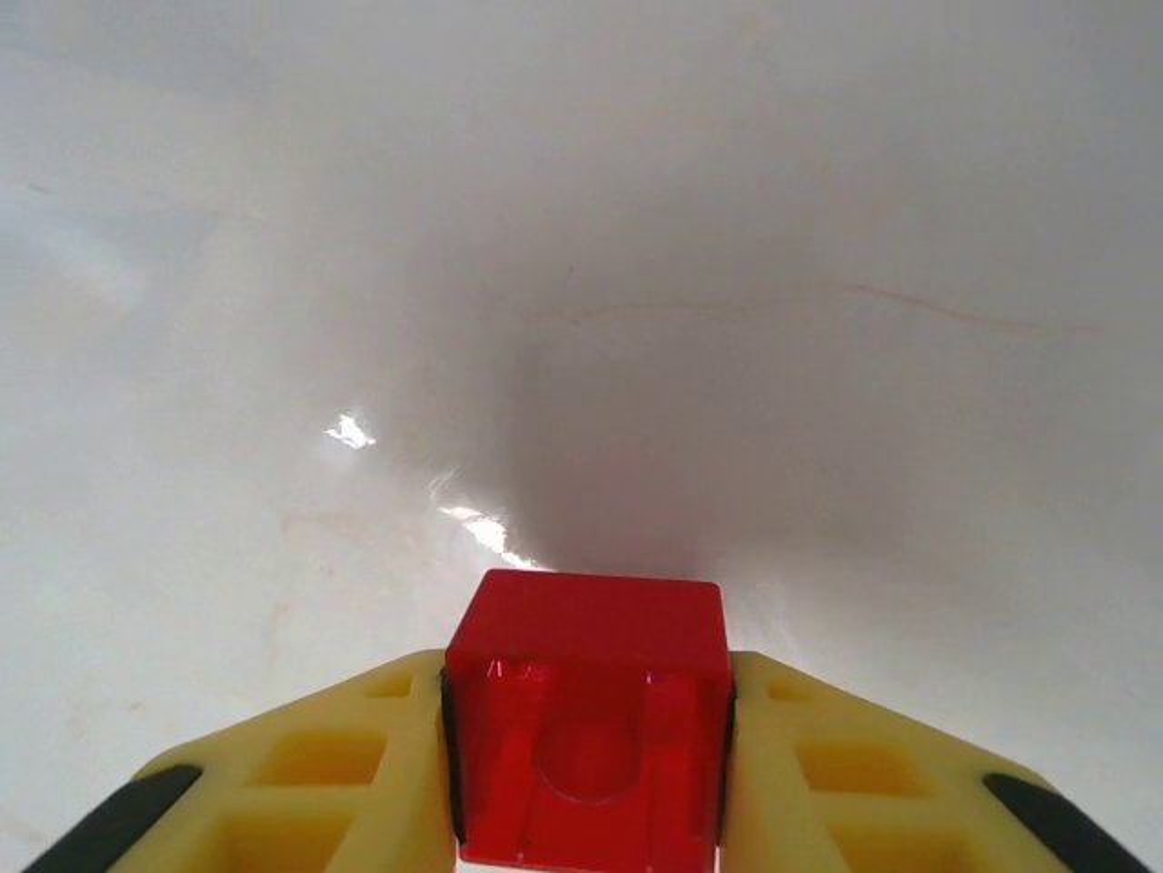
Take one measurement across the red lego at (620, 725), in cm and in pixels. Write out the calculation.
Actual size ≈ 2.9 cm
Edges: (445, 714), (730, 732)
Apparent size = √((730 - 445)² + (732 - 714)²) = 286 px
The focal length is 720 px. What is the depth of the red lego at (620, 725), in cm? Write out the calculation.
Depth = focal length × actual size / apparent size = 720 × 2.9 / 286 = 7.3 cm
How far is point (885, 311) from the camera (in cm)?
10.1
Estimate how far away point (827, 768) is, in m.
0.071
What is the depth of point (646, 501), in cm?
11.5
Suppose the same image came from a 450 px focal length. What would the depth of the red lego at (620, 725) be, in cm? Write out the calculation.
Depth = focal length × actual size / apparent size = 450 × 2.9 / 286 = 4.6 cm
